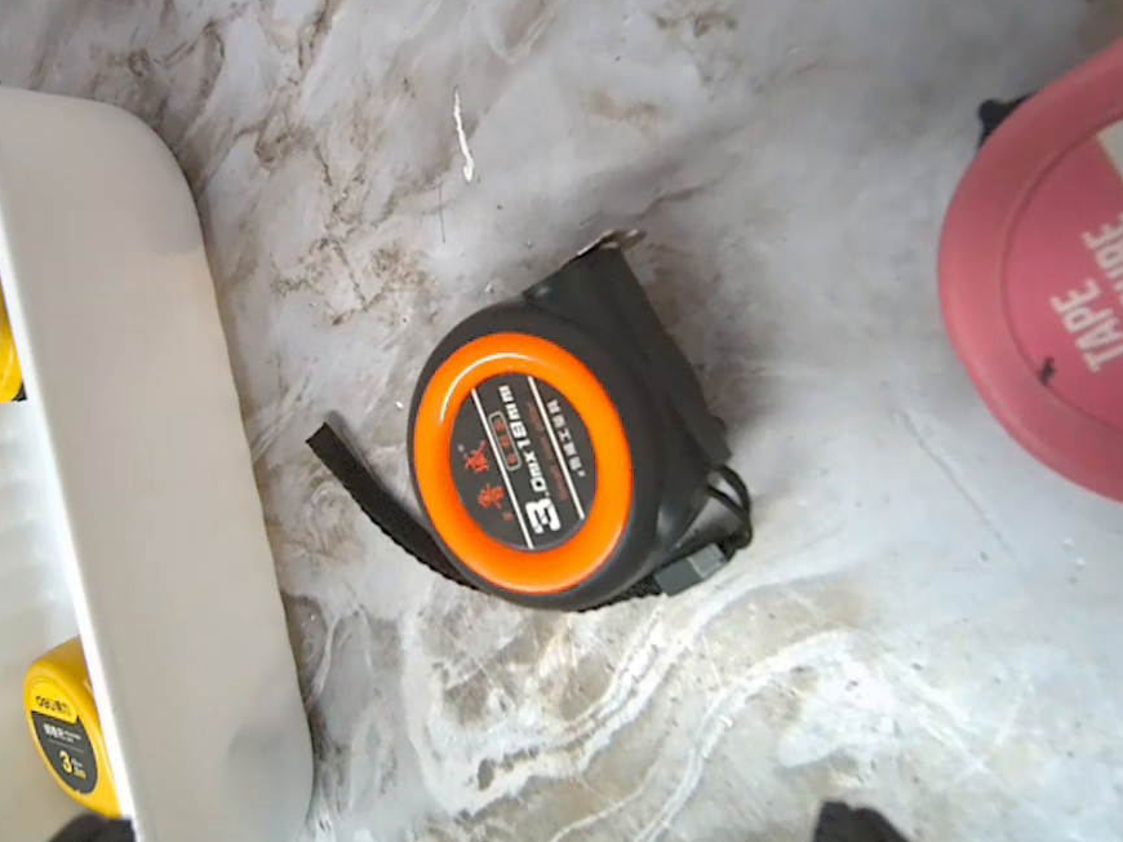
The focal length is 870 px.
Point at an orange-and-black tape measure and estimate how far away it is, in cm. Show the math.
Location: (578, 491)
Edges: (460, 326), (621, 598)
Span in pixels = √((621 - 460)² + (598 - 326)²) = 316 px
Actual span ≈ 5.3 cm
Depth = focal length · actual span / span in pixels = 870 · 5.3 / 316 = 14.6 cm
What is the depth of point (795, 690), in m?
0.17
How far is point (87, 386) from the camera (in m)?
0.21
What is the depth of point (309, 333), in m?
0.24
